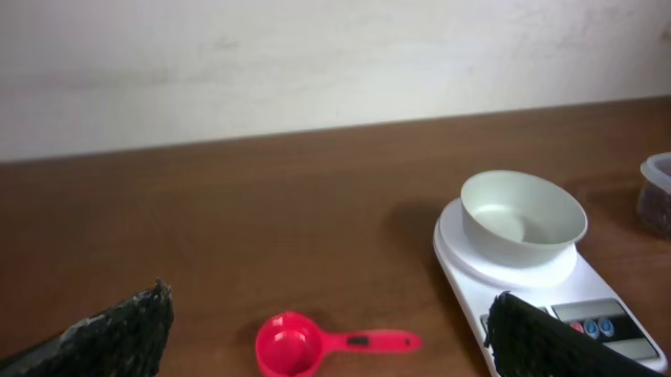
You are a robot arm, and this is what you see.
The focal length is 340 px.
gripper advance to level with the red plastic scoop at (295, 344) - 15 cm
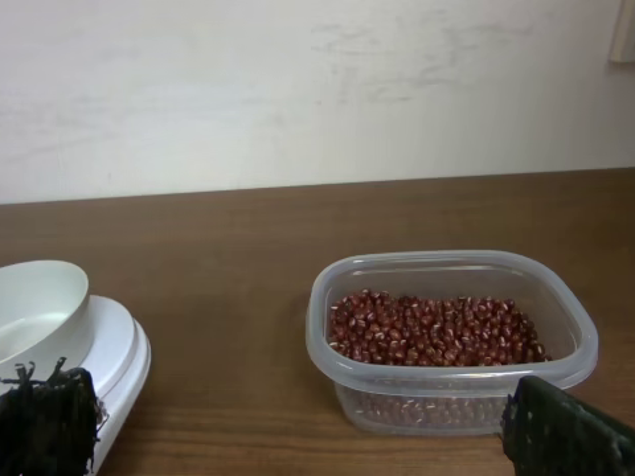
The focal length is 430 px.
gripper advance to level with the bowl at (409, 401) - 11 cm
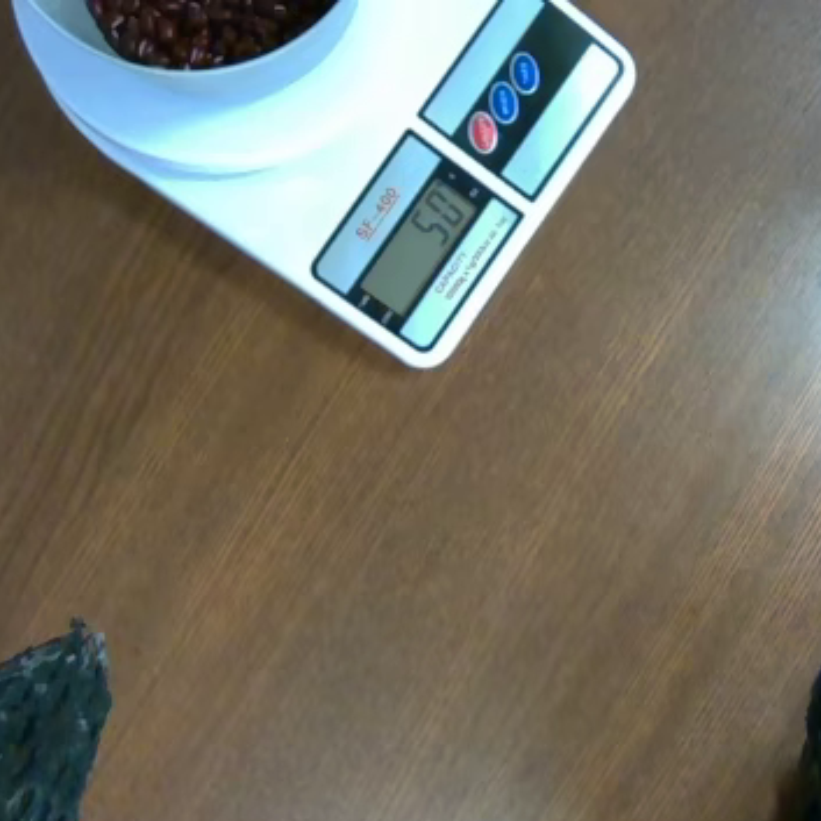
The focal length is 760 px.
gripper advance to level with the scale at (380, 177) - 23 cm
